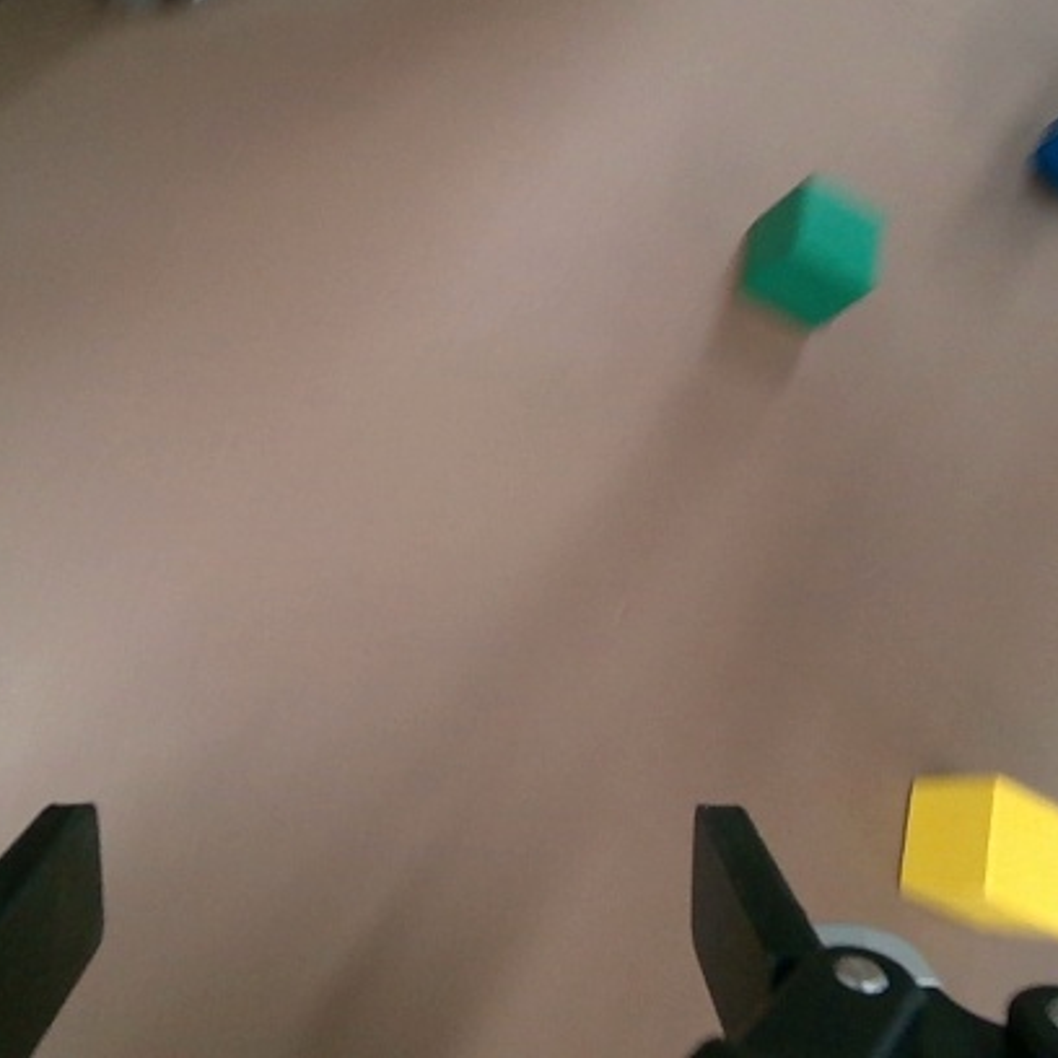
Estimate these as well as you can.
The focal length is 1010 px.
Query: Does the green cube at pixel [812, 250] span more than 3 centimeters in width? Write 1 for yes and 0 for no.
Result: 1
Query: Say right or left: which way should the green cube at pixel [812, 250] move to be centred horizontally in this photo?
Result: left
